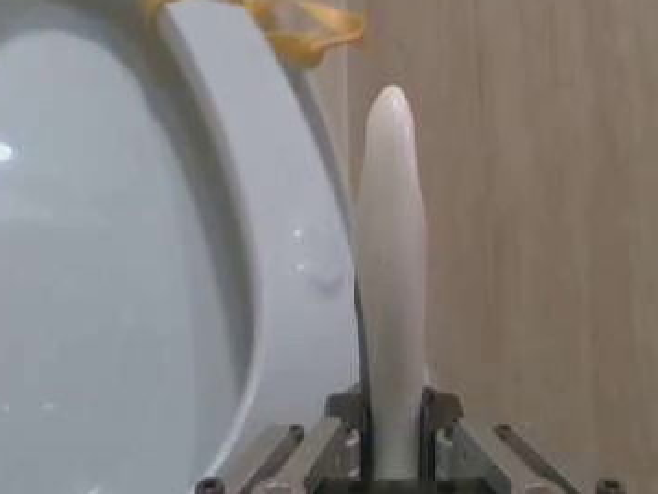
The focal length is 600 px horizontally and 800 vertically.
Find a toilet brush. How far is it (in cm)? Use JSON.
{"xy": [391, 233], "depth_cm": 16.7}
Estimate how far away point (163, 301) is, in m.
0.399
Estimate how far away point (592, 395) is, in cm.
60.4
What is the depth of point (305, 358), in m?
0.373
